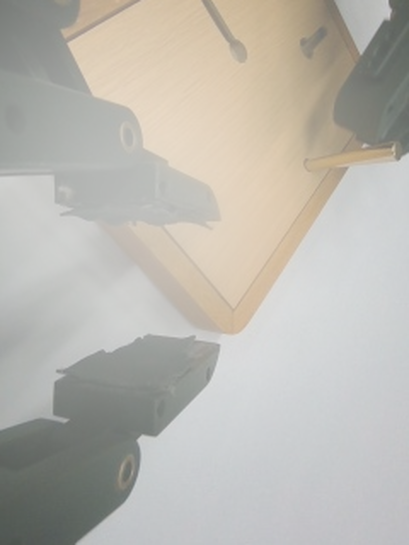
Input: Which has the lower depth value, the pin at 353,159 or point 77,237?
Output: Point 77,237.
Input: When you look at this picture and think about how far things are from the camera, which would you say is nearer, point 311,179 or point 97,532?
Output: Point 97,532.
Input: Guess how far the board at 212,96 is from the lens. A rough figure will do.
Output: 14cm.
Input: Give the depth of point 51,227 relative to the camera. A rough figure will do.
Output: 12cm.
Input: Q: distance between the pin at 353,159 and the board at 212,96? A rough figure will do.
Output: 6cm.
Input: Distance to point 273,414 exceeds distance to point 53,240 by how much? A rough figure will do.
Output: 6cm.
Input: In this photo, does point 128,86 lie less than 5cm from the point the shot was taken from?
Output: No.
